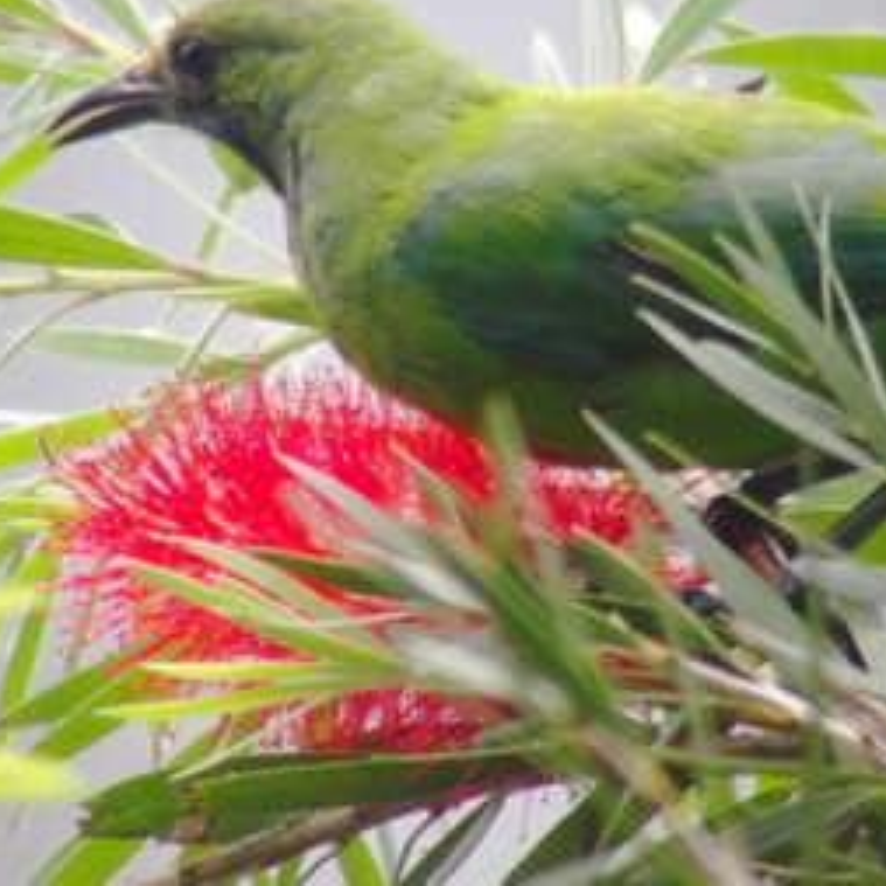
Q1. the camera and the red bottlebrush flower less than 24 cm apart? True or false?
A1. false

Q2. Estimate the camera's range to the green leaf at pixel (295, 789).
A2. about 30.7 cm

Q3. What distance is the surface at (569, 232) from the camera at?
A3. about 38.4 cm

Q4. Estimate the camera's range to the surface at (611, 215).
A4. about 38.3 cm

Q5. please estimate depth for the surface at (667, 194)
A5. about 38.3 cm

